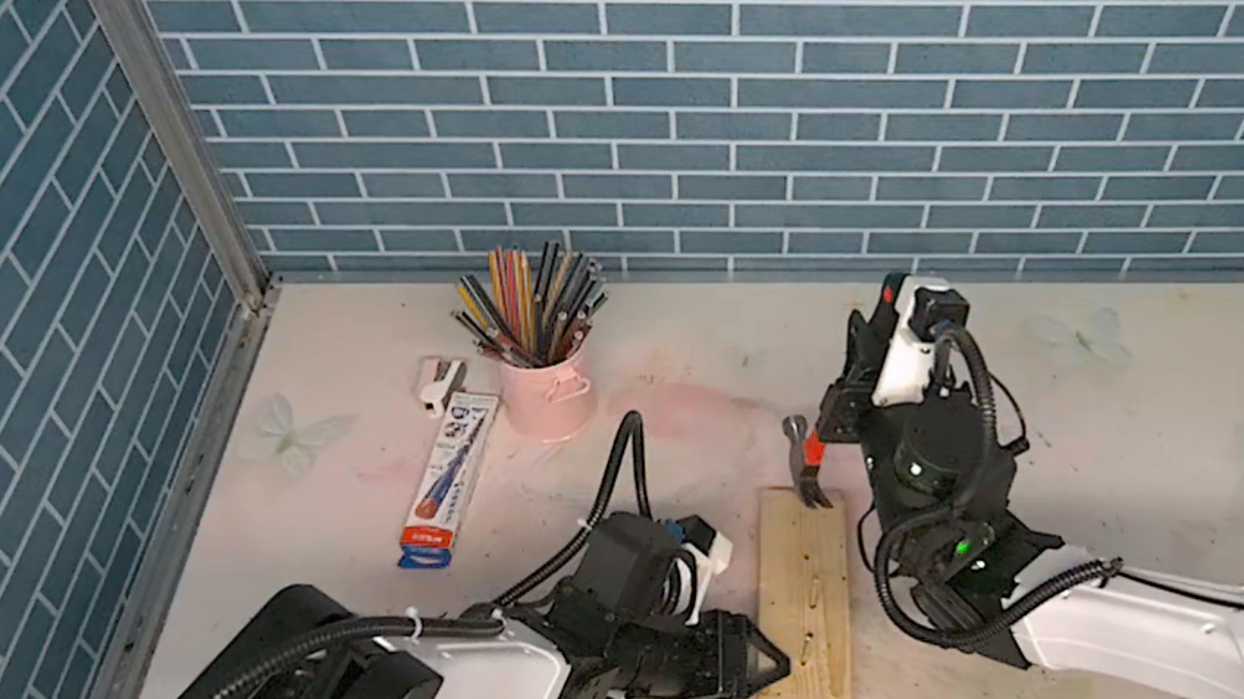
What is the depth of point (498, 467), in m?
1.075
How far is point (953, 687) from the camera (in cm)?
92.9
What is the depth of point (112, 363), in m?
0.995
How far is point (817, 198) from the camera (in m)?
1.188
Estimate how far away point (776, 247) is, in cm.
124.0
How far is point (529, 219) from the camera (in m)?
1.214
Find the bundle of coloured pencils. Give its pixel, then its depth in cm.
(520, 309), 104.4 cm
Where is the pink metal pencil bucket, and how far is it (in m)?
(545, 404), 1.032 m
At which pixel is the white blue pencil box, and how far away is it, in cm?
(432, 524), 100.9 cm
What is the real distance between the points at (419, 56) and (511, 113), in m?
0.103
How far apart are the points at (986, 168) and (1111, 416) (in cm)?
29.3
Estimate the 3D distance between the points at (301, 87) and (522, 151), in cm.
22.3
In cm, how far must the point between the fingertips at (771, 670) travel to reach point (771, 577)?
8.5
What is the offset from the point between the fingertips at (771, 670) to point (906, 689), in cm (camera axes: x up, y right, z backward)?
-2.3, 11.7, -2.6
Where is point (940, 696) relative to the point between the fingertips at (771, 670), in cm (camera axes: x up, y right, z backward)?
-2.7, 14.4, -1.7
